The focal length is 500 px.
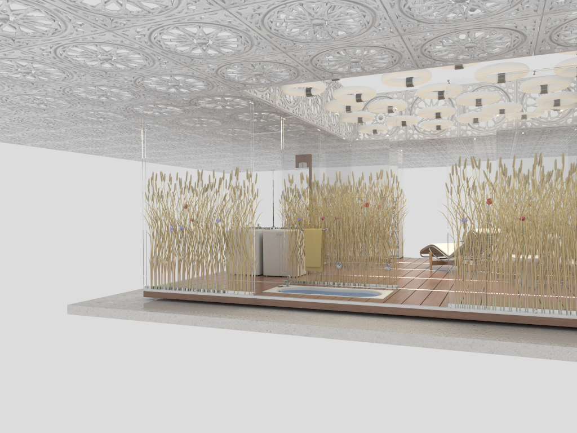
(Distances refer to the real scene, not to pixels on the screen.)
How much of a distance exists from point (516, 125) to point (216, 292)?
4279 millimetres

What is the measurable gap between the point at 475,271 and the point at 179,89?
4445 mm

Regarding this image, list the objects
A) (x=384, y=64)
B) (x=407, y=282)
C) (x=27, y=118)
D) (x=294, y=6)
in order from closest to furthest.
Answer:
(x=294, y=6)
(x=384, y=64)
(x=407, y=282)
(x=27, y=118)

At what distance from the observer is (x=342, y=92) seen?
7994 millimetres

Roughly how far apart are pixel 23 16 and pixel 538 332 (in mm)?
5725

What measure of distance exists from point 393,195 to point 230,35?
11.3ft

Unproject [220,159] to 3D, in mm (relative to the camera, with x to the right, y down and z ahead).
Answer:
(-930, -783, 6842)

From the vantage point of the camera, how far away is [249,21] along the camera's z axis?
14.4ft

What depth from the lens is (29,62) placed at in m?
5.53

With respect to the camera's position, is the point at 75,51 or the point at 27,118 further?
the point at 27,118

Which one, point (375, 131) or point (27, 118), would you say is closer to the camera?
point (375, 131)

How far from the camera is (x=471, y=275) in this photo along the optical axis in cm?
560

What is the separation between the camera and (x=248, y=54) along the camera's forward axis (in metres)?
5.35

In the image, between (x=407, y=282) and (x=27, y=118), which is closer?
(x=407, y=282)

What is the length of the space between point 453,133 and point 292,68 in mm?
1998

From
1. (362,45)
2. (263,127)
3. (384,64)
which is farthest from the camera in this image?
(263,127)

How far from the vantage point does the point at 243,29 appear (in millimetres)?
4581

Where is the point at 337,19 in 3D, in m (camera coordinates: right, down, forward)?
(0.44, -1.74, 4.42)

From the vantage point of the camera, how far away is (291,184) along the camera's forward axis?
25.6ft

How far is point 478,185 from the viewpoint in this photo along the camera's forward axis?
5.56m

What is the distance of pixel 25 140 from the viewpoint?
11197 mm

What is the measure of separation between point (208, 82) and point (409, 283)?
13.7 feet

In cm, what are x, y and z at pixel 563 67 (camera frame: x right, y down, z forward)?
(288, -156, 522)
